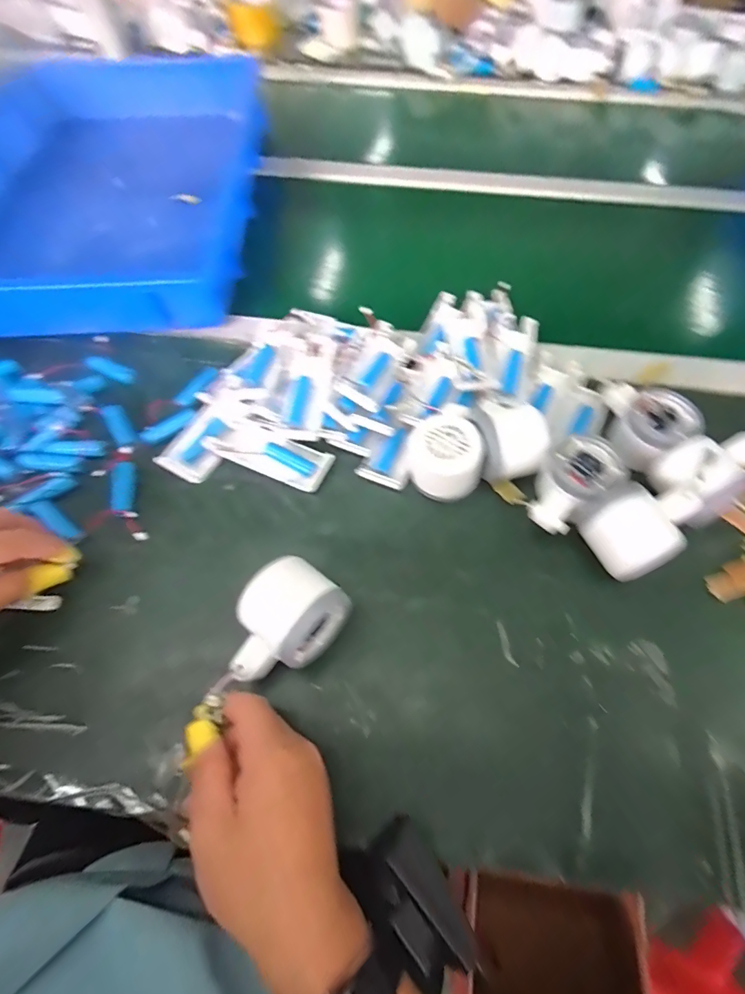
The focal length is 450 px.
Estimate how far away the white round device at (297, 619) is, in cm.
31.1
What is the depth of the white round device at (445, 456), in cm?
38.4
